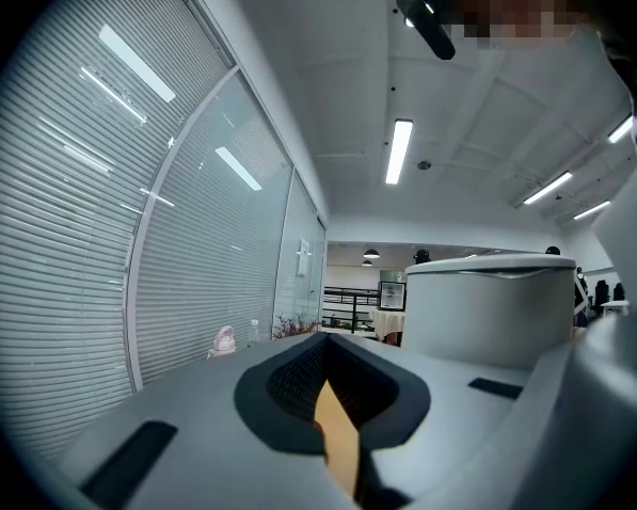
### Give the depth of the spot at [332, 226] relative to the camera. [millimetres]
Looks like 3554mm.

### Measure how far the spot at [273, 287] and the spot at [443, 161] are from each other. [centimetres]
I get 364.0cm.

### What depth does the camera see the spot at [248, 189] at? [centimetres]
Depth: 94.6cm.

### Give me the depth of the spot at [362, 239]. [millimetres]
The spot at [362, 239] sits about 3374mm away.

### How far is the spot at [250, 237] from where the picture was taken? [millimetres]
I'd estimate 1007mm.

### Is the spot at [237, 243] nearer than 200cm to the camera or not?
Yes

